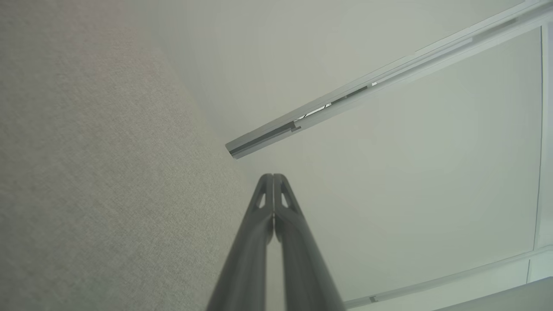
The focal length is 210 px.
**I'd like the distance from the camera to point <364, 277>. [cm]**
~103.1 centimeters

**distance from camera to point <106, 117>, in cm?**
~19.5 centimeters

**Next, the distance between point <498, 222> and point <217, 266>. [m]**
~1.227 meters

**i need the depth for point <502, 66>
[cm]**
~62.6 centimeters

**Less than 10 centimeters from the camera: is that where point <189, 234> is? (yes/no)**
no

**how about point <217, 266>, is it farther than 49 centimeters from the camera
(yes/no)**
no

